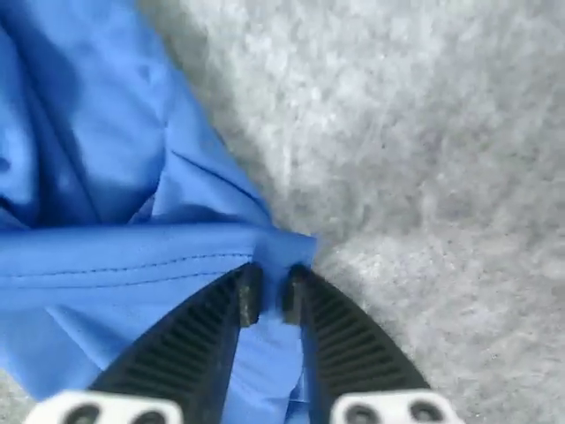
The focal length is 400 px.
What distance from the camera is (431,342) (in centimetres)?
16.6

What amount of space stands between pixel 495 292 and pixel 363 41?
104 millimetres

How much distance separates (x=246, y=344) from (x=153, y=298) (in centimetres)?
3.8

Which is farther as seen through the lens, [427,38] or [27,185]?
[27,185]

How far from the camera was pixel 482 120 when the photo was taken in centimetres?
11.9

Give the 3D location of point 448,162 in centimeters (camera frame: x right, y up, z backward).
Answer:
(5.3, 1.5, -12.6)

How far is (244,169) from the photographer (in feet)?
0.42

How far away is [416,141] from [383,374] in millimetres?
70

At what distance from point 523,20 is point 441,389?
15.2 cm

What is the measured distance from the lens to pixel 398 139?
4.87 inches

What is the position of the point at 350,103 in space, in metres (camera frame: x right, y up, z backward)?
(0.021, 0.031, -0.119)

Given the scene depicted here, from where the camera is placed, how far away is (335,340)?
3.81 inches

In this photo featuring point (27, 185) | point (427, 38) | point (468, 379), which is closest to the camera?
point (427, 38)

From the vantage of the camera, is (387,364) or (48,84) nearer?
(387,364)

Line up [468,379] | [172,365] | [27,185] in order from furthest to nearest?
[468,379]
[27,185]
[172,365]

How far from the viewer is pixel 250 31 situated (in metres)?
0.11

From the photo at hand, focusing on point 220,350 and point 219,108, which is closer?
point 220,350

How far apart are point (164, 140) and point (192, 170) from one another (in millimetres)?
12

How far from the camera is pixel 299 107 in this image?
12.1cm

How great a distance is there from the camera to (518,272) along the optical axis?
0.14 m

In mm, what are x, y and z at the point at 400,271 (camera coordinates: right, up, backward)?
(45, -23, -149)

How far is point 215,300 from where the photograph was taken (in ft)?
0.37
